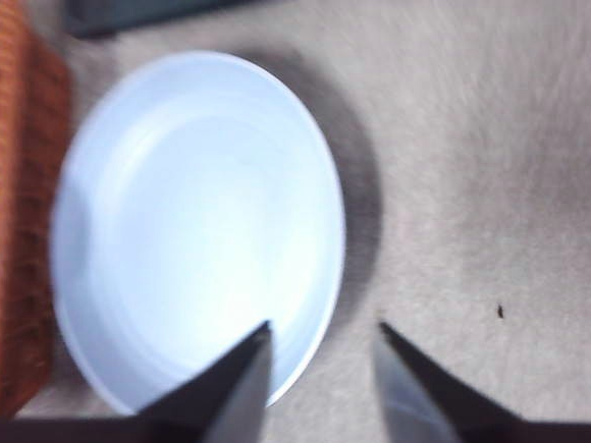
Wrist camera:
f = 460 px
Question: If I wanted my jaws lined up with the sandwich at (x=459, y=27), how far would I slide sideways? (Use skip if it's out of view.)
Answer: skip

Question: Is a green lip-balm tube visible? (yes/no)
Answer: no

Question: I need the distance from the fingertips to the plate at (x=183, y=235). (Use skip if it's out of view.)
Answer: roughly 17.0 centimetres

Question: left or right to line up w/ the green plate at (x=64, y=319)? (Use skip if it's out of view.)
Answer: skip

